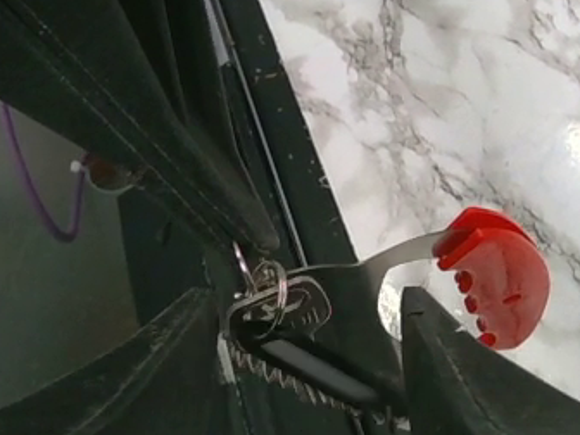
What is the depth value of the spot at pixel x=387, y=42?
46.1 cm
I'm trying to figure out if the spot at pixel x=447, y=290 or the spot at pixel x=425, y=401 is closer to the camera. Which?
the spot at pixel x=425, y=401
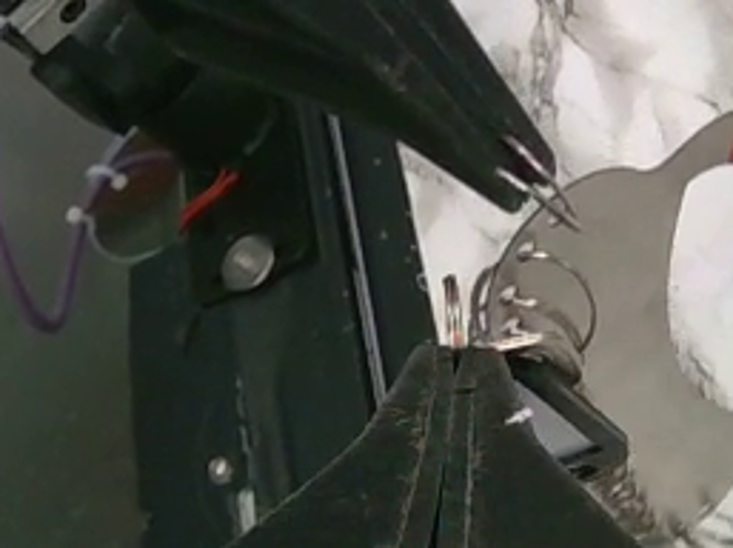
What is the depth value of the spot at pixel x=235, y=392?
53.0 cm
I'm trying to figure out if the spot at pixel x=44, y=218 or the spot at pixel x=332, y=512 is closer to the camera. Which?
the spot at pixel x=332, y=512
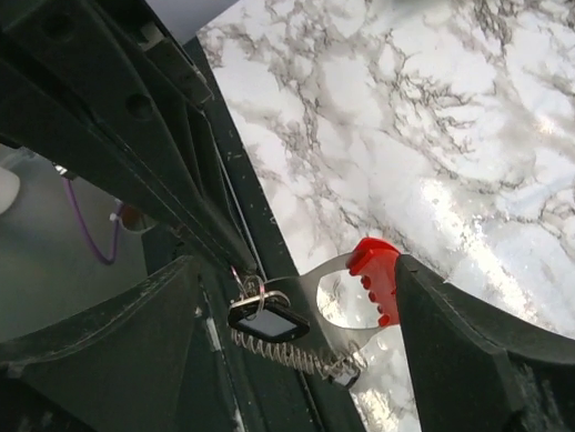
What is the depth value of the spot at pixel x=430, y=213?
38.6 cm
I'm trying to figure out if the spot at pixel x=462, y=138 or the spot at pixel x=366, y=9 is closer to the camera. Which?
the spot at pixel x=462, y=138
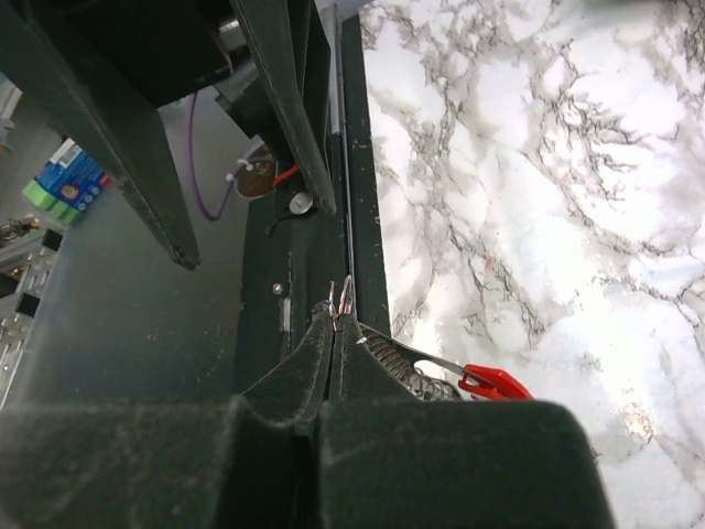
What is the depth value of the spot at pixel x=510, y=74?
44.1 cm
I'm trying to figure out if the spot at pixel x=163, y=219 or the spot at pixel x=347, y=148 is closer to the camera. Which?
the spot at pixel x=163, y=219
